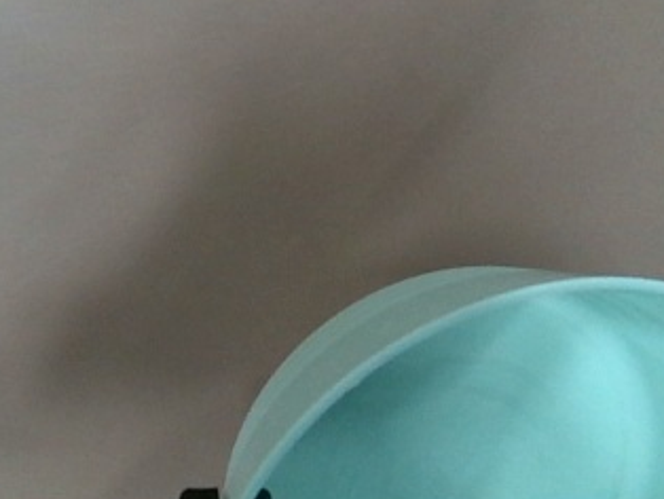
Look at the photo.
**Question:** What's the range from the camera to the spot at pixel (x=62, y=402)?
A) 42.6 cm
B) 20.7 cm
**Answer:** B) 20.7 cm

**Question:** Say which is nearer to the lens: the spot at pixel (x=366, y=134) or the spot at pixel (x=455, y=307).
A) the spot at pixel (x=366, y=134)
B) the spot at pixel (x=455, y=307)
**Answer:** B) the spot at pixel (x=455, y=307)

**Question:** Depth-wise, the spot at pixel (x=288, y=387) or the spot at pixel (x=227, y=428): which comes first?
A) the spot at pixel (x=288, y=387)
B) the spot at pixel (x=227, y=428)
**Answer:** A) the spot at pixel (x=288, y=387)

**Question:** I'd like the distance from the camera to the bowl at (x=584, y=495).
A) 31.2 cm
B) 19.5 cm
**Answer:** B) 19.5 cm

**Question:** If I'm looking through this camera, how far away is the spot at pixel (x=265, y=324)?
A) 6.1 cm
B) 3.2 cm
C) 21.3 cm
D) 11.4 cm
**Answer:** C) 21.3 cm

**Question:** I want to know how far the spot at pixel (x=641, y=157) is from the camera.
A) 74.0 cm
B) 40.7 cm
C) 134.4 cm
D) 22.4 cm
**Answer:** D) 22.4 cm

